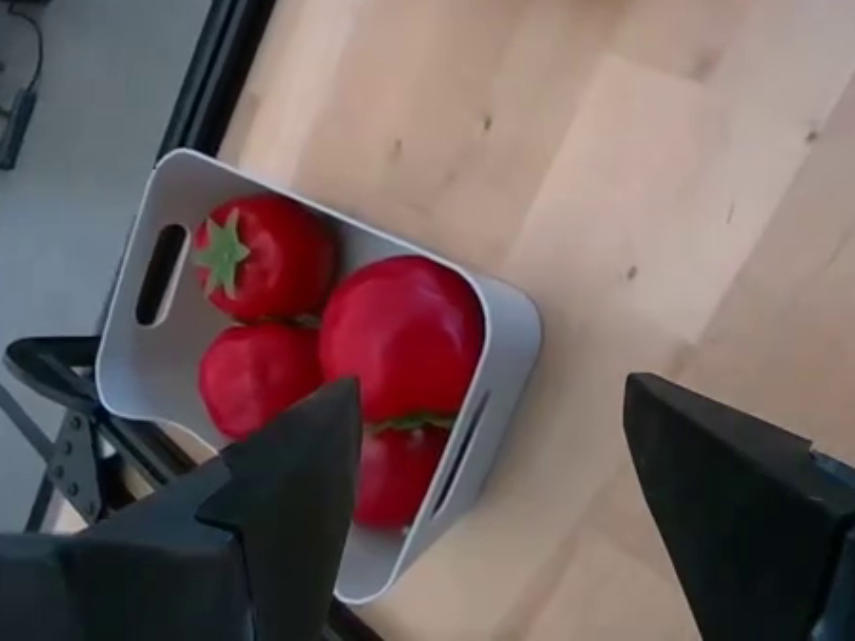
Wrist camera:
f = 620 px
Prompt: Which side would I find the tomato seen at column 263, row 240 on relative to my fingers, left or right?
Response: Left.

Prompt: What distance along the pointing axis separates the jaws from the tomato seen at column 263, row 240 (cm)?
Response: 18.5 cm.

